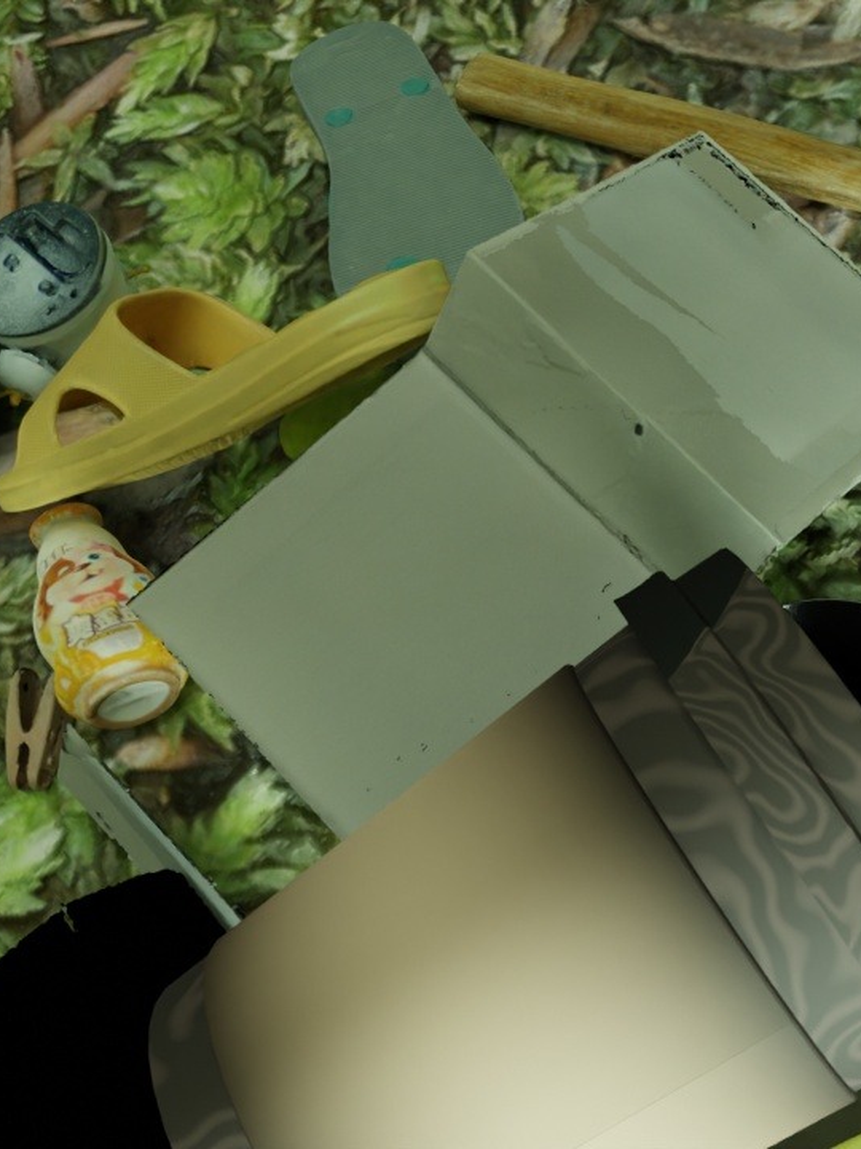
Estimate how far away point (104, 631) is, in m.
0.658
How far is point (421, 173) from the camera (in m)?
0.730
